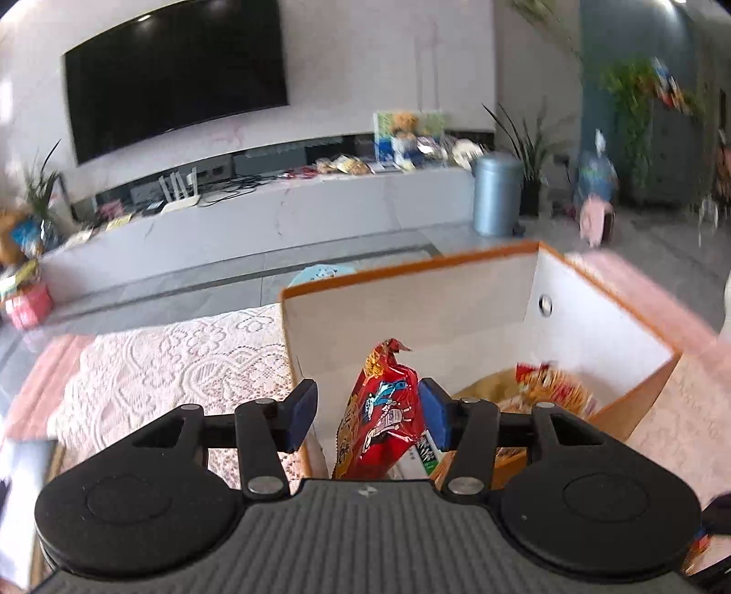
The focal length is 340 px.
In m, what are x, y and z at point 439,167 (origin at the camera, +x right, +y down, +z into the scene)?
(0.360, -0.709, 1.602)

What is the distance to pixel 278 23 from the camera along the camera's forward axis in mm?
1119

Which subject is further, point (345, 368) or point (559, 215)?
point (559, 215)

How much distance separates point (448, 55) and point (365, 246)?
3.892 ft

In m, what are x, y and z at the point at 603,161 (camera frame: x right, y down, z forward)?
(1.622, -1.006, 1.780)

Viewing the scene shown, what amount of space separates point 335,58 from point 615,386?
175.6 centimetres

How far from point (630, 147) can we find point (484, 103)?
1314mm

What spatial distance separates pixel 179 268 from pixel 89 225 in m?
0.682

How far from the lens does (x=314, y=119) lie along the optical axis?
1529 millimetres

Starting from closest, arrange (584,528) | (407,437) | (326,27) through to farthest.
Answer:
(584,528), (407,437), (326,27)

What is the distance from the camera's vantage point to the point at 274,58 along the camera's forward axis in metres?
1.222

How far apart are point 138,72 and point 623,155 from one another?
3.172 meters

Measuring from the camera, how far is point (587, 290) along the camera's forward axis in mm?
297

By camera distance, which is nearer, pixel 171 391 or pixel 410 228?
pixel 171 391

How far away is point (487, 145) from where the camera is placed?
1818 mm

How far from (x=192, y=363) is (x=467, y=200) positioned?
1.627m

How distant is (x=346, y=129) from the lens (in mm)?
1604

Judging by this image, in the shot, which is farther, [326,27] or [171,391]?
[326,27]

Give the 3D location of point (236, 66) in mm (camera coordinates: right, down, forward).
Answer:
(-607, -1107, 1199)

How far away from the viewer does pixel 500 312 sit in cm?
38.7

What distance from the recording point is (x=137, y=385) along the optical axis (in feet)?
1.169

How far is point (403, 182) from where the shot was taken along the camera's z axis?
5.147 ft

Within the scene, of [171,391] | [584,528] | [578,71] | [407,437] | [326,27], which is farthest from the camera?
[578,71]
